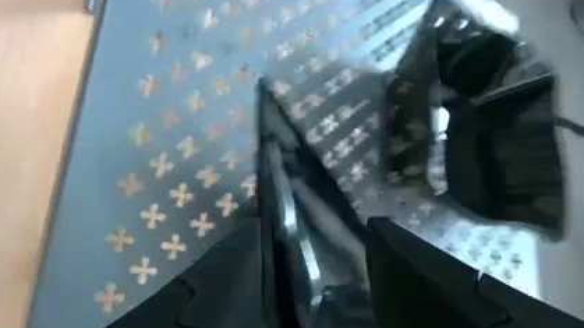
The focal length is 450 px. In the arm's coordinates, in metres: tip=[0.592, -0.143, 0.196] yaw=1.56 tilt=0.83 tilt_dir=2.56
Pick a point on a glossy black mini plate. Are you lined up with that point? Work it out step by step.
Glossy black mini plate: at (297, 251)
Going straight down, the gripper lands at: (290, 252)
Offset right in the image ≈ 0.002 m
Offset up in the image ≈ 0.000 m
Image right, in the arm's axes = (cos(yaw), sin(yaw)) = (cos(1.56), sin(1.56)) = (0.011, 1.000)
Image up, in the arm's axes = (-sin(yaw), cos(yaw)) = (-1.000, 0.011)
Move = offset right × image right + offset up × image up = 0.002 × (0.011, 1.000) + 0.000 × (-1.000, 0.011) = (0.000, 0.002) m
New position = tip + move = (0.592, -0.143) + (0.000, 0.002) = (0.592, -0.141) m
Length of the move = √(0.000² + 0.002²) = 0.002 m
Lined up (within 0.02 m)? 0.002 < 0.02, so yes
